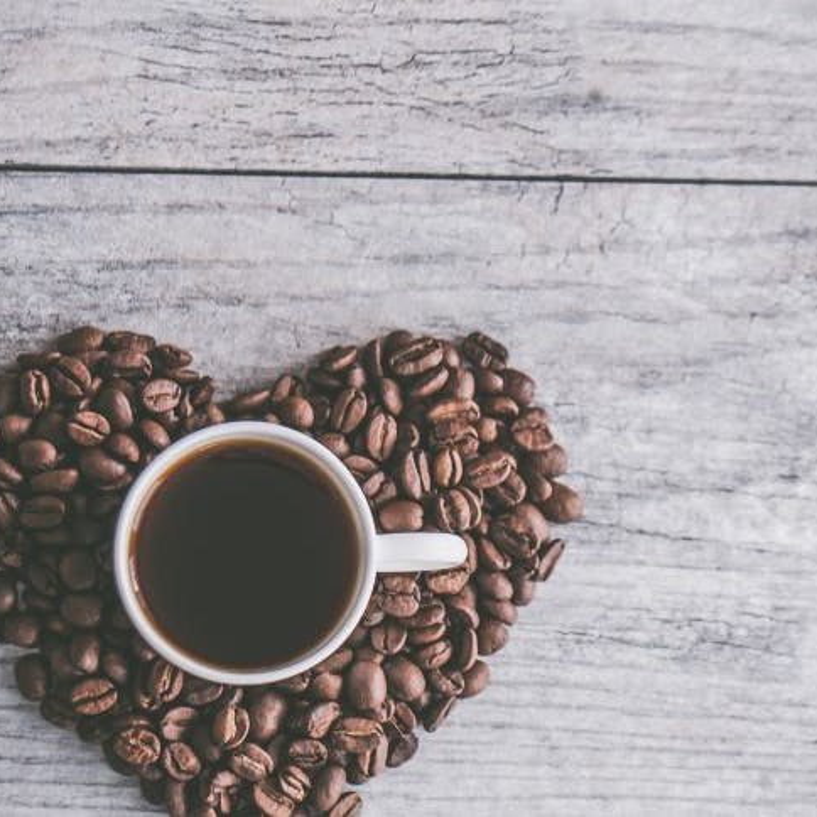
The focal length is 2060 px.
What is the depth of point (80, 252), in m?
0.53
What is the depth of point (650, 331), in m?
0.54
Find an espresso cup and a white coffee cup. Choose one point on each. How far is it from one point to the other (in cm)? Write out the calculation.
Espresso cup: pixel (200, 508), depth ≈ 49.0 cm
White coffee cup: pixel (365, 539), depth ≈ 47.9 cm
Difference in the image plane ≈ 4.1 cm
Depth difference = 49.0 − 47.9 = 1.1 cm
Total distance = √(difference in the image plane² + depth difference²) = √(4.1² + 1.1²) = 4.2 cm
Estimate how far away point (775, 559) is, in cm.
53.9
